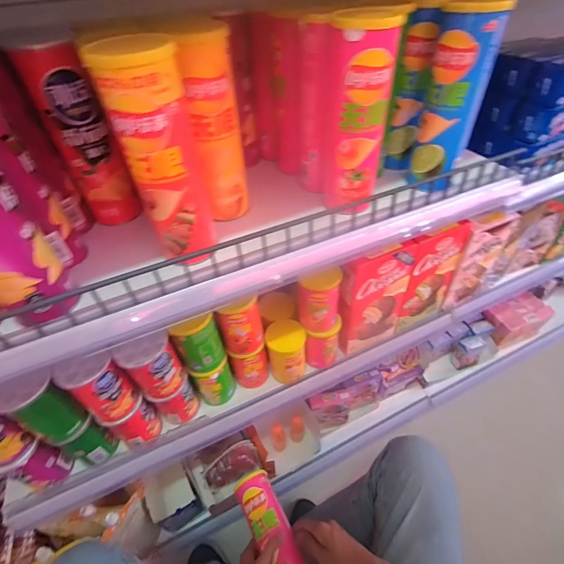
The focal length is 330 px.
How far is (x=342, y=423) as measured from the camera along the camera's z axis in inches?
34.05

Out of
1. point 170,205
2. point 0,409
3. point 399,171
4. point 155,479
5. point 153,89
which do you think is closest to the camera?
point 153,89

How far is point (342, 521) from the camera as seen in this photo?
66.5 centimetres

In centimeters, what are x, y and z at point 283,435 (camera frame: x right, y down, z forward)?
(0.5, 38.8, 82.8)

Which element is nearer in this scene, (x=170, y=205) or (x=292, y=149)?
(x=170, y=205)

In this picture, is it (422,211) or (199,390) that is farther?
(199,390)

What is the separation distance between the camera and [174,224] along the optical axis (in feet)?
1.13

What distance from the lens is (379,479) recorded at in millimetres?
607

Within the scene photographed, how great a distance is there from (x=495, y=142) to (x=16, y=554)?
118.3 cm

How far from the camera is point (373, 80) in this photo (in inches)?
12.99

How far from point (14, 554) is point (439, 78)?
105.9 cm

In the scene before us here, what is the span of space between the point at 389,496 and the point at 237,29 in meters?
0.78

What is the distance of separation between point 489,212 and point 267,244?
41.1 cm

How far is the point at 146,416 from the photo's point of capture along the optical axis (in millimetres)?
526

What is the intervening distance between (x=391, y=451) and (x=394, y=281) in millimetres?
317

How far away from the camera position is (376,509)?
0.59 meters

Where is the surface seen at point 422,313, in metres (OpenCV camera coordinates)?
(0.290, 0.066, 0.677)

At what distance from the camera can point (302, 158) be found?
18.78 inches

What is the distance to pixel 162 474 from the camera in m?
0.82

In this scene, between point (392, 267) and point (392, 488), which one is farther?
point (392, 488)

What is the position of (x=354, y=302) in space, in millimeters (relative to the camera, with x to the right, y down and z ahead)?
(123, 34, 551)

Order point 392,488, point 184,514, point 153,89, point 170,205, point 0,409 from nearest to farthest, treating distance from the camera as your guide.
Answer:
1. point 153,89
2. point 170,205
3. point 0,409
4. point 392,488
5. point 184,514

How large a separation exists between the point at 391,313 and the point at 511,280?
413 millimetres
